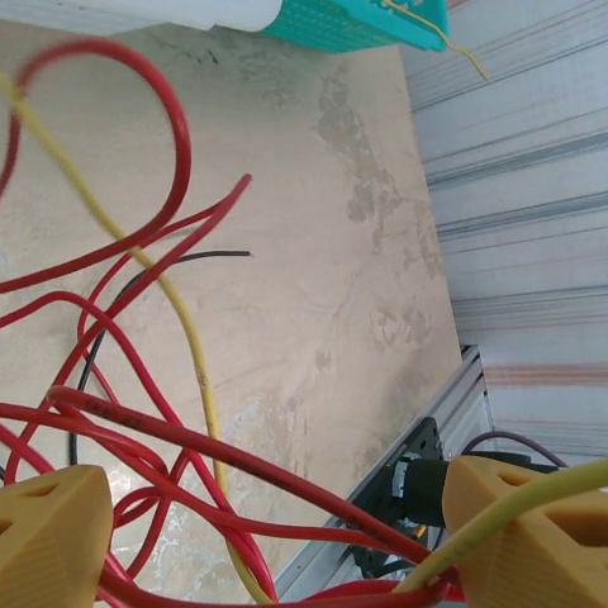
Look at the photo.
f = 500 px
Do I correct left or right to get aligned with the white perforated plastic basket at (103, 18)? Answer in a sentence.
The lateral correction needed for the white perforated plastic basket at (103, 18) is to the left.
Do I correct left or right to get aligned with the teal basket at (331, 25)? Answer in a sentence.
The lateral correction needed for the teal basket at (331, 25) is to the right.
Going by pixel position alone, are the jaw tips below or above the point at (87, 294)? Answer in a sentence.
In the frame, the jaw tips are below the point at (87, 294).
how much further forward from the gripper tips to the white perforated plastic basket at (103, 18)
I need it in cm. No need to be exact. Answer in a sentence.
The forward offset of the white perforated plastic basket at (103, 18) from the gripper's fingertips along the tool axis is 21 cm.
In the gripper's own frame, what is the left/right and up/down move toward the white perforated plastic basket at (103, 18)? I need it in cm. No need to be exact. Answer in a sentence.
To center the white perforated plastic basket at (103, 18) on the tool axis, the gripper moves 9 cm to the left and 9 cm up.
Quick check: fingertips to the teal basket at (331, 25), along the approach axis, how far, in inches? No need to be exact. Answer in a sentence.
The approach-axis offset between the TCP and the teal basket at (331, 25) is 14 in.
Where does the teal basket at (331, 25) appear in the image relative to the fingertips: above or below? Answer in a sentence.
In the image, the teal basket at (331, 25) is above the fingertips.
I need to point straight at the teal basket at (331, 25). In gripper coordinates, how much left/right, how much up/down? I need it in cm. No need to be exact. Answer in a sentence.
The sideways and vertical offset from the gripper's axis to the teal basket at (331, 25) is 5 cm to the right and 10 cm up.
